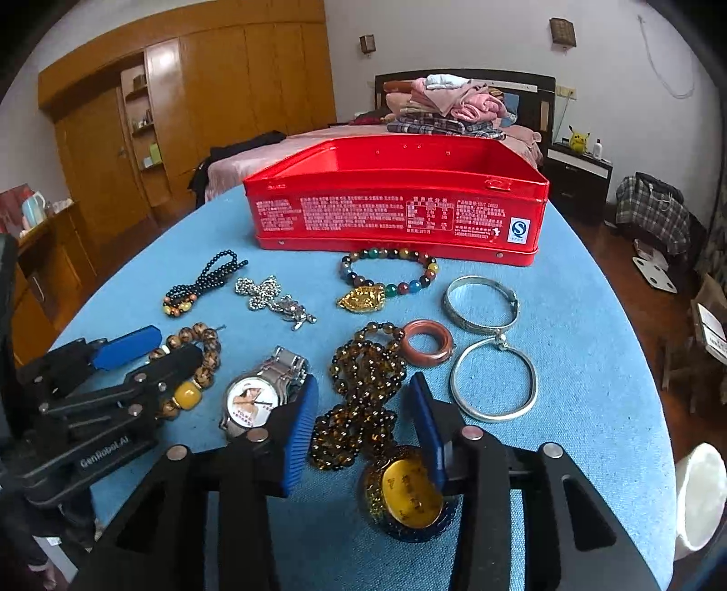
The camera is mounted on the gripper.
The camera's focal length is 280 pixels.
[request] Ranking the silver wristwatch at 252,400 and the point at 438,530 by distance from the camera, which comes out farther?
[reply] silver wristwatch at 252,400
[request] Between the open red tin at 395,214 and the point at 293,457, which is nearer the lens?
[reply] point at 293,457
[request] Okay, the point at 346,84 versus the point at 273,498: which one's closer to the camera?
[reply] point at 273,498
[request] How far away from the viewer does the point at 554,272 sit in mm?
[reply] 180
